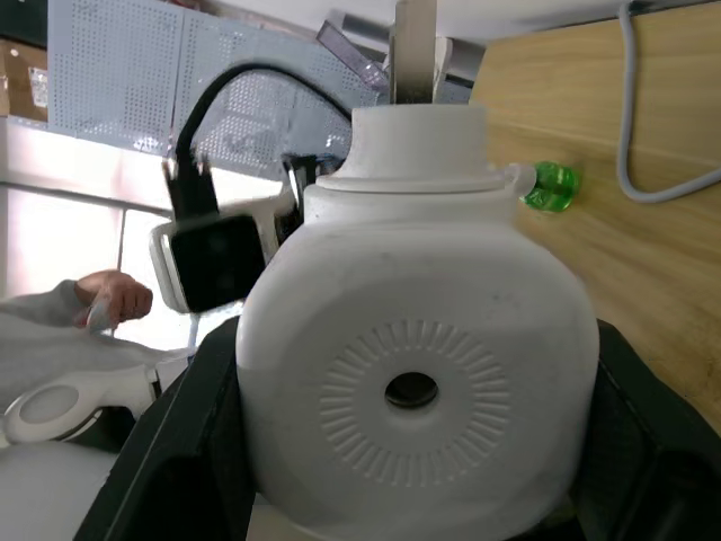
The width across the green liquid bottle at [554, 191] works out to 3.8 centimeters.
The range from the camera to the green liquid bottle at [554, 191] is 41.0 centimeters.
